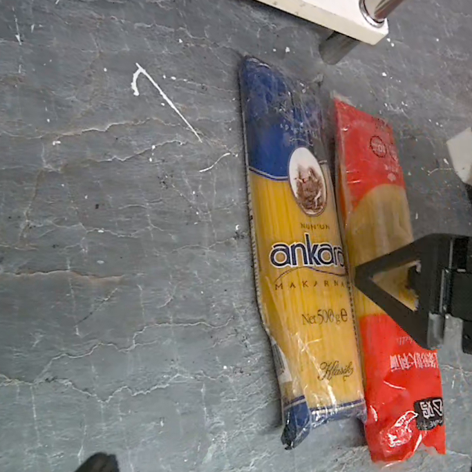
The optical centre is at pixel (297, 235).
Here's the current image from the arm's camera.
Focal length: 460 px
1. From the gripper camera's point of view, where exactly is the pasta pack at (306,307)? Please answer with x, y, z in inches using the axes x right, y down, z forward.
(0.3, 2.3, 13.2)
